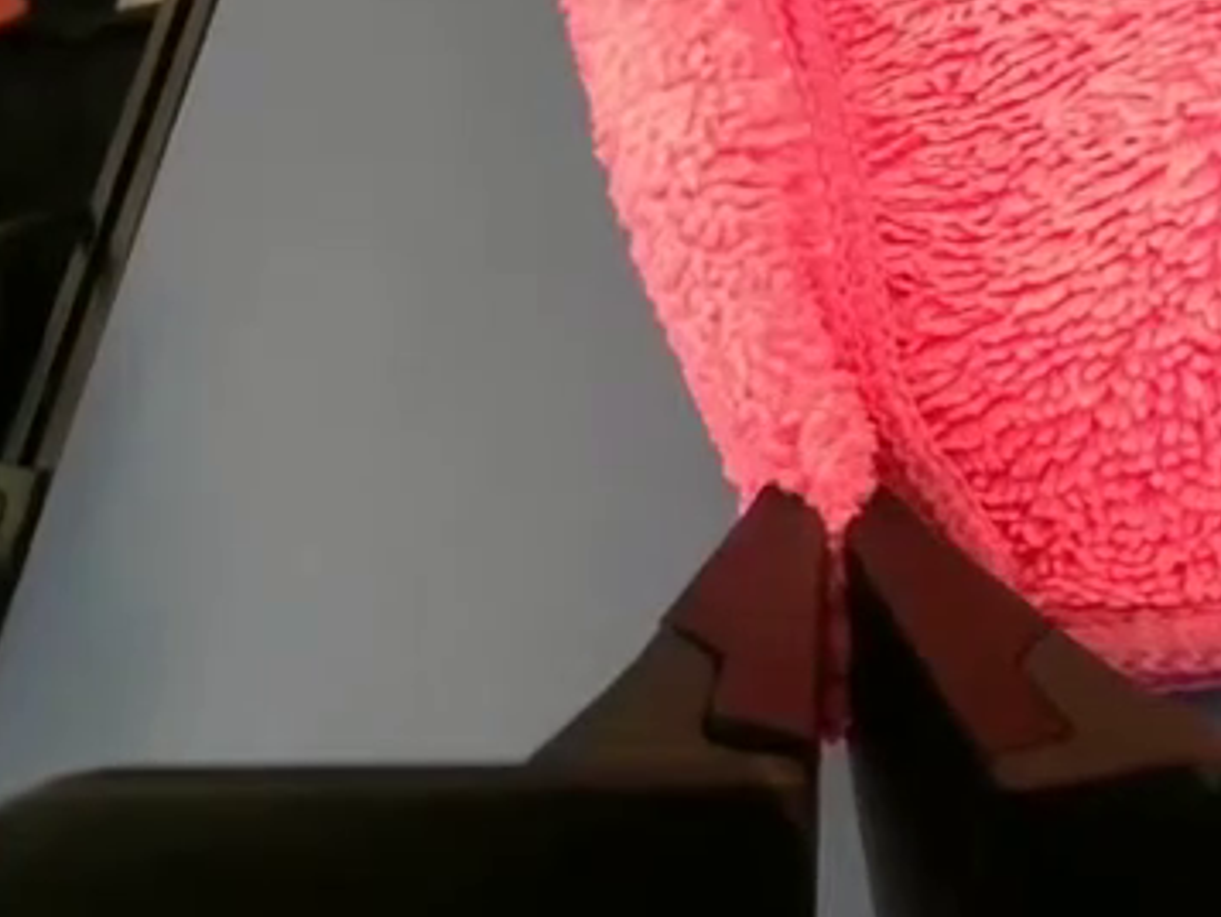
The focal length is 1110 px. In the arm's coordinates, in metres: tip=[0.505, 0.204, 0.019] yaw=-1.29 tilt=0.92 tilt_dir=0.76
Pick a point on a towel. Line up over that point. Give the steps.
Towel: pixel (1191, 66)
Going straight down, the gripper lands at: (855, 558)
Gap right in the image ~ 0.042 m
Gap up in the image ~ 0.046 m
Image right, in the arm's axes = (cos(yaw), sin(yaw)) = (cos(-1.29), sin(-1.29)) = (0.277, -0.961)
Image up, in the arm's axes = (-sin(yaw), cos(yaw)) = (0.961, 0.277)
Move = gap right * image right + gap up * image up = 0.042 * (0.277, -0.961) + 0.046 * (0.961, 0.277) = (0.056, -0.028) m
Goal = tip + move = (0.505, 0.204) + (0.056, -0.028) = (0.561, 0.176) m
Distance to move = sqrt(0.056**2 + (-0.028)**2) = 0.063 m
Lined up before moving (within 0.02 m)? 0.063 >= 0.02, so no
